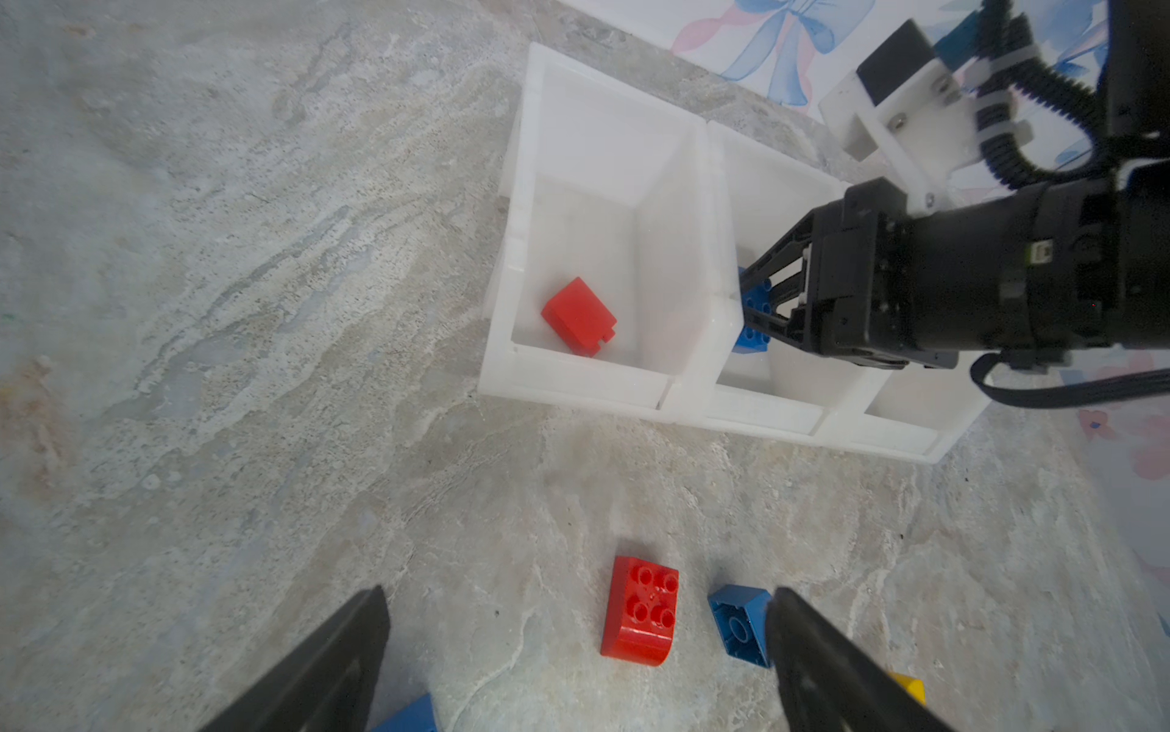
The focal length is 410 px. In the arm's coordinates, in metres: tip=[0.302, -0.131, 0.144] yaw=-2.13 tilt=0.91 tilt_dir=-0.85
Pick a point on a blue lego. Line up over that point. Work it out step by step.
Blue lego: pixel (737, 603)
Going straight down, the gripper lands at: (479, 582)
Error right in the image ≈ 0.142 m
Error up in the image ≈ -0.012 m
Image right, in the arm's axes = (cos(yaw), sin(yaw)) = (cos(-2.13), sin(-2.13)) = (-0.531, -0.848)
Image up, in the arm's axes = (-sin(yaw), cos(yaw)) = (0.848, -0.531)
Move = error right * image right + error up * image up = 0.142 * (-0.531, -0.848) + (-0.012) * (0.848, -0.531) = (-0.086, -0.114) m
Goal = tip + move = (0.302, -0.131) + (-0.086, -0.114) = (0.216, -0.245) m
Distance to move = sqrt((-0.086)^2 + (-0.114)^2) = 0.143 m
Lined up before the move (within 0.02 m)? 0.143 >= 0.02, so no
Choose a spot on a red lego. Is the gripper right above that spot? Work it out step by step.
Red lego: pixel (643, 585)
Going straight down, the gripper lands at: (479, 582)
Error right in the image ≈ 0.082 m
Error up in the image ≈ -0.002 m
Image right, in the arm's axes = (cos(yaw), sin(yaw)) = (cos(-2.13), sin(-2.13)) = (-0.531, -0.848)
Image up, in the arm's axes = (-sin(yaw), cos(yaw)) = (0.848, -0.531)
Move = error right * image right + error up * image up = 0.082 * (-0.531, -0.848) + (-0.002) * (0.848, -0.531) = (-0.045, -0.068) m
Goal = tip + move = (0.302, -0.131) + (-0.045, -0.068) = (0.257, -0.199) m
Distance to move = sqrt((-0.045)^2 + (-0.068)^2) = 0.082 m
Lined up (within 0.02 m)? 0.082 >= 0.02, so no
